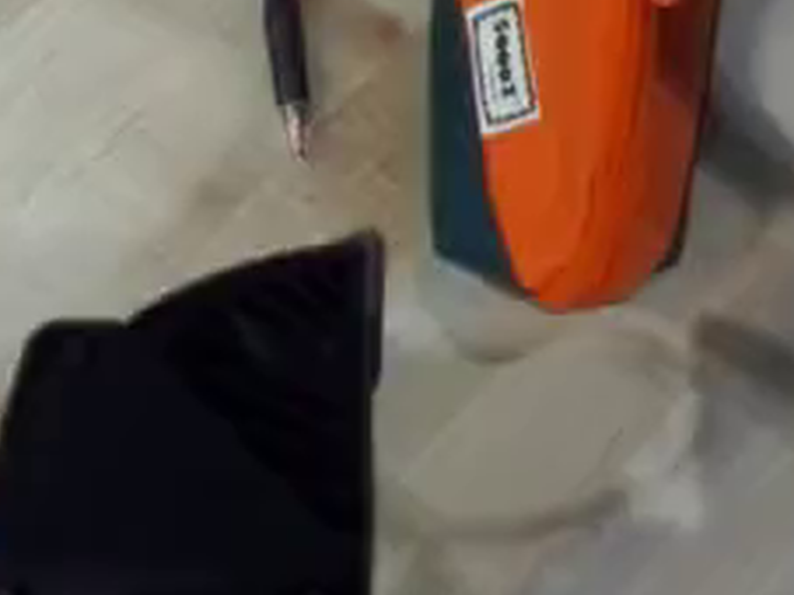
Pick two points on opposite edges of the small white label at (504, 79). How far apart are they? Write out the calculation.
Real size ≈ 3.7 cm
Opposite edges: (495, 0), (511, 129)
Size in pixels = √((511 - 495)² + (129 - 0)²) = 130 px
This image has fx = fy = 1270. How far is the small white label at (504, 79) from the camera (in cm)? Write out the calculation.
Depth = focal length × real size / size in pixels = 1270 × 3.7 / 130 = 36.1 cm
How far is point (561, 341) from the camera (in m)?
0.383
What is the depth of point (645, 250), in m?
0.346
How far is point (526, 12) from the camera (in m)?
0.345
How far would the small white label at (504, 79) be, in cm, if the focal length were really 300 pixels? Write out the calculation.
Depth = focal length × real size / size in pixels = 300 × 3.7 / 130 = 8.5 cm
